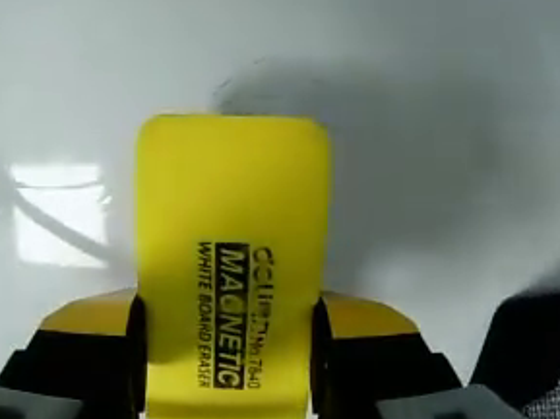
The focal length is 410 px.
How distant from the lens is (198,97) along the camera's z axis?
0.487 ft

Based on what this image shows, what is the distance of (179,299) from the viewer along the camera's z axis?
96mm

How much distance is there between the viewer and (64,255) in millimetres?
157

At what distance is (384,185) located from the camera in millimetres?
163

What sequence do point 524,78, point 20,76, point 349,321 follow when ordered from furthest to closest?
point 524,78
point 20,76
point 349,321

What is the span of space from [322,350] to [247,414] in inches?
1.35

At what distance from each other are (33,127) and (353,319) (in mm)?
141

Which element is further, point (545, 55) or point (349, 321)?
point (545, 55)

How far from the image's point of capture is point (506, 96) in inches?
6.30

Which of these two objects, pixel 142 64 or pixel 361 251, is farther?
pixel 361 251

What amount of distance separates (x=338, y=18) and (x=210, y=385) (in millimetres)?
135

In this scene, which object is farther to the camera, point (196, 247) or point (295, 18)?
point (295, 18)

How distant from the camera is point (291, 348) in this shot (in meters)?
0.10

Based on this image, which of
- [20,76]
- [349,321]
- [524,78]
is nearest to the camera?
[349,321]

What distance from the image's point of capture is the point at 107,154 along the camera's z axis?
150 mm

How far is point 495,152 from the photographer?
16.5 centimetres

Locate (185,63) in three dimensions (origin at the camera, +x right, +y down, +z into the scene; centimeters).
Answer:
(-3.6, -5.5, 14.5)

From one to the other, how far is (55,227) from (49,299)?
36mm

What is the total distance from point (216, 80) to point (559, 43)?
169 millimetres

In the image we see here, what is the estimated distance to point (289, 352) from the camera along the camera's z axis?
0.329 feet

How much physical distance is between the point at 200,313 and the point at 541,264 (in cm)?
17.6

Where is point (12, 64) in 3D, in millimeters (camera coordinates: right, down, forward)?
(-113, -56, 137)

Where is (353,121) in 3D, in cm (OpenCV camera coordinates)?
(2.9, -3.4, 15.6)
